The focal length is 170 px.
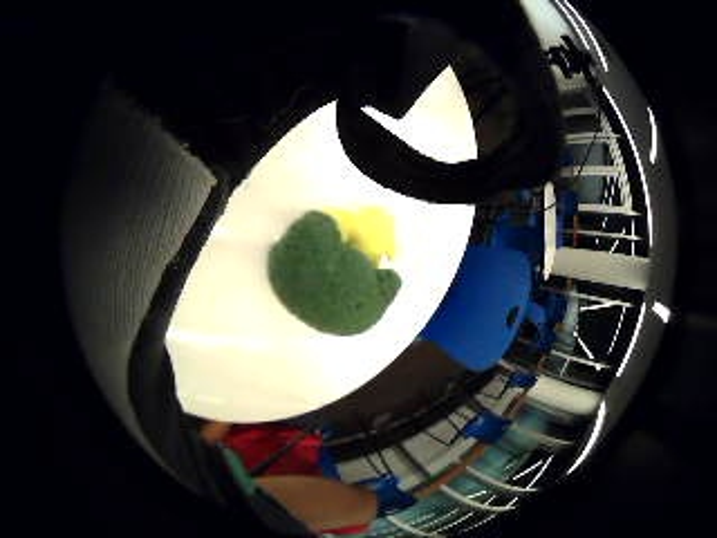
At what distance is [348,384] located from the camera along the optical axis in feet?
0.825

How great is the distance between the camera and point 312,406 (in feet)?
0.738

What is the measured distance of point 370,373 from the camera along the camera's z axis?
0.269 meters
